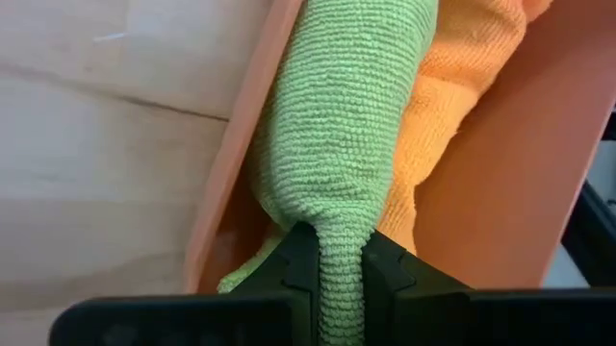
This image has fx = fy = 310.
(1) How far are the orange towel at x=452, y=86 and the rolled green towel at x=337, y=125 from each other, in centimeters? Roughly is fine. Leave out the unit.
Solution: 8
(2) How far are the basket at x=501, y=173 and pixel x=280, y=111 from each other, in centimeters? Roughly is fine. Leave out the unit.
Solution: 13
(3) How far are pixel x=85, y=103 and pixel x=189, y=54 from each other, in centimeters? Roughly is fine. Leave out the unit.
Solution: 4
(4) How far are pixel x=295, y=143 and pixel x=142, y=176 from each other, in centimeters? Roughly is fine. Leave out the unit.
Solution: 7
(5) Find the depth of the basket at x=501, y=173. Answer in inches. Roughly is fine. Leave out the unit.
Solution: 6
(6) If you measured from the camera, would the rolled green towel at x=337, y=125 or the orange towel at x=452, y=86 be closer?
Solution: rolled green towel
